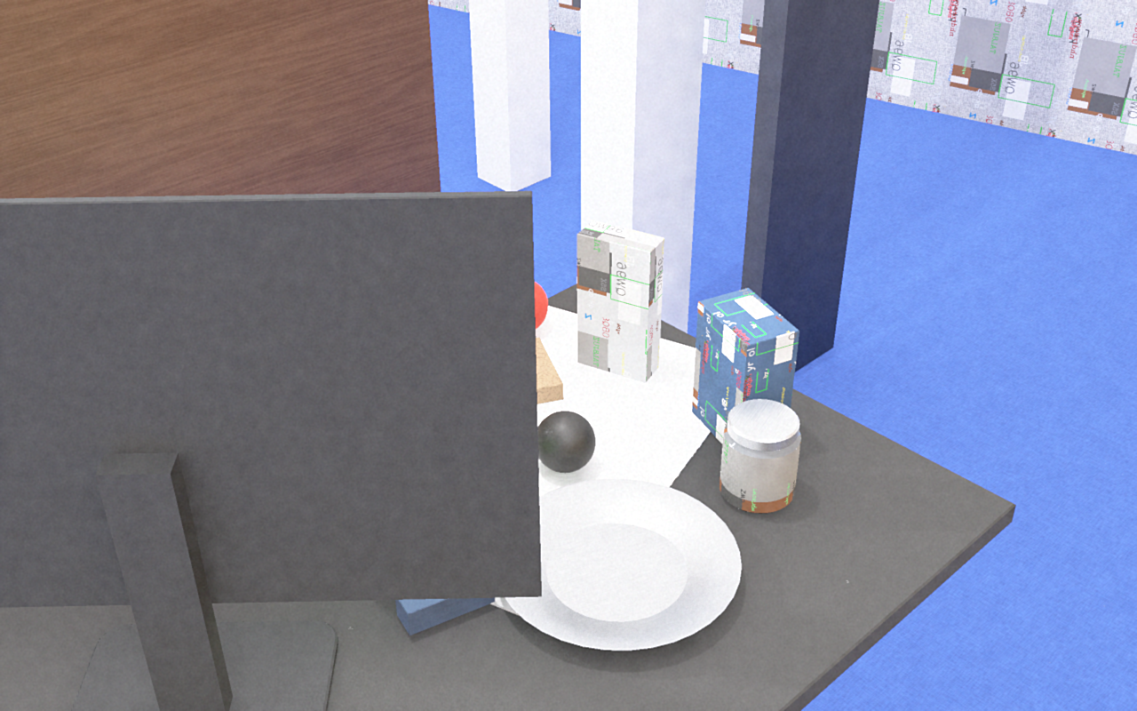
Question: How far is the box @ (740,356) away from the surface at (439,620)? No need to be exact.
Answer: I get 0.4 m.

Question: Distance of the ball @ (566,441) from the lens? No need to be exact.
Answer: Roughly 1.3 m.

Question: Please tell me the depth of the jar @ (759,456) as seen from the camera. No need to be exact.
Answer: Depth: 1.3 m.

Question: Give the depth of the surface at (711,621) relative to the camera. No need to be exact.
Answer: I'd estimate 1.2 m.

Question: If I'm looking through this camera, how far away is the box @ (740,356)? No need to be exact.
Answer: Around 1.3 m.

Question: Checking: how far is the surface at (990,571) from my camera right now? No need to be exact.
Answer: It's about 2.3 m away.

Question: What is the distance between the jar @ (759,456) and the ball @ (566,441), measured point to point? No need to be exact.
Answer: It comes to 0.2 m.

